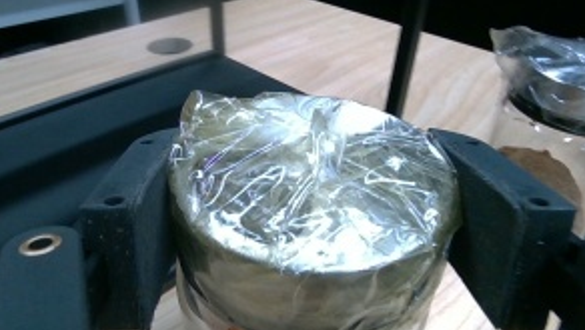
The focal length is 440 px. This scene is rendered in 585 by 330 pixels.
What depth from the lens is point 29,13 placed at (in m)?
1.231

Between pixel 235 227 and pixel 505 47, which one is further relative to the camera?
pixel 505 47

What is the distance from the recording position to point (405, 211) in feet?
0.258

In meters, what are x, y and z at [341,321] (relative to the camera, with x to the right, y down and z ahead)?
(0.008, 0.025, 0.073)

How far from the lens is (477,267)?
87 mm

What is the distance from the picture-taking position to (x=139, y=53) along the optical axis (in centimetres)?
36.1

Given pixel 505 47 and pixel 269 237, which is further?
pixel 505 47

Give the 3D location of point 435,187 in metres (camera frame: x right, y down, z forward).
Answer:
(0.027, 0.004, 0.085)

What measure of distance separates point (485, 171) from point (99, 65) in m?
0.330

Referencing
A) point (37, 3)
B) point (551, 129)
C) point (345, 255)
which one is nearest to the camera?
point (345, 255)

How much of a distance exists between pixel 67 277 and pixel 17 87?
12.11 inches

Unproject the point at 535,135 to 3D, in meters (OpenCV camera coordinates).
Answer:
(0.098, -0.012, 0.182)

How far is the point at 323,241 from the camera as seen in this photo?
7.1 centimetres

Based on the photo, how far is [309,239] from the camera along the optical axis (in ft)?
0.233

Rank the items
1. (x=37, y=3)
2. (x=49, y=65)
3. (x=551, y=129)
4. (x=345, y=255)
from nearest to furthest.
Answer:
1. (x=345, y=255)
2. (x=551, y=129)
3. (x=49, y=65)
4. (x=37, y=3)

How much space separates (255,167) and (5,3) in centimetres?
147.2

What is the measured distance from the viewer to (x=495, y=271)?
0.081 meters

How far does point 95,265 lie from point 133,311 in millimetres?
12

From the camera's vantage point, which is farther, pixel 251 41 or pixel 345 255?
pixel 251 41

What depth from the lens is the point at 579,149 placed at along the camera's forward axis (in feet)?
0.571

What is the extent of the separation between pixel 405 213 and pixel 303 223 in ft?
0.060

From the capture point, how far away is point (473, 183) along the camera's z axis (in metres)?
0.087
